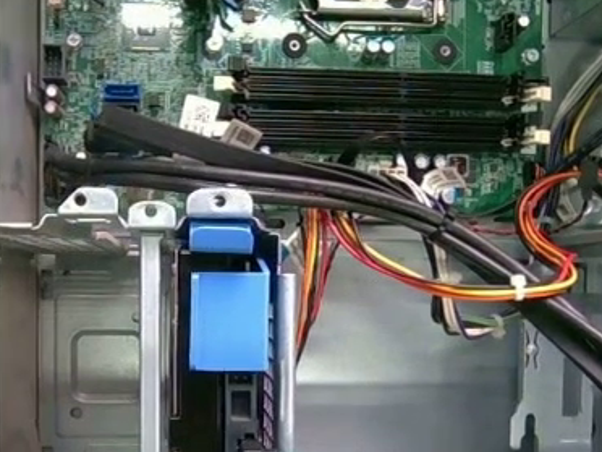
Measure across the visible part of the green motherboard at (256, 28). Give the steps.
Physical size ≈ 24.5 cm
Edge pixels: (44, 28), (542, 28)
Size in pixels = 542 - 44 = 498 px
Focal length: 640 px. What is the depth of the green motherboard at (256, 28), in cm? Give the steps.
Depth = focal length × physical size / size in pixels = 640 × 24.5 / 498 = 31.5 cm
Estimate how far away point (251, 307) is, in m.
0.169
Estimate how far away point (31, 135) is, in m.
0.287
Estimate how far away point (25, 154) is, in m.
0.276
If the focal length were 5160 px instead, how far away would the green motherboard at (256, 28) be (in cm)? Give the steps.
Depth = focal length × physical size / size in pixels = 5160 × 24.5 / 498 = 253.9 cm
